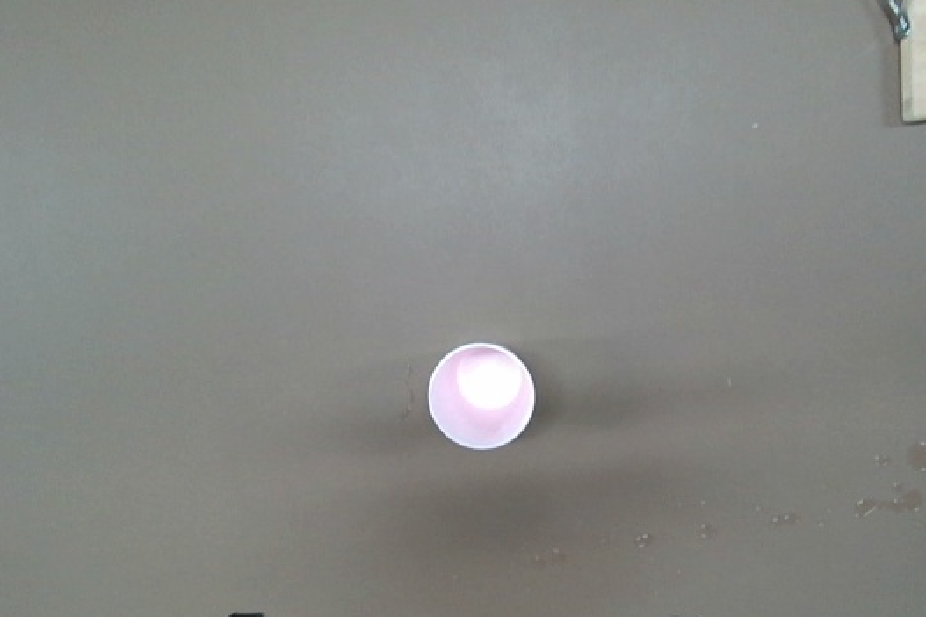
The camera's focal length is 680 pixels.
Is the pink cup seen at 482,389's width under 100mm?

yep

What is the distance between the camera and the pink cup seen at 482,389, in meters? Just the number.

0.56

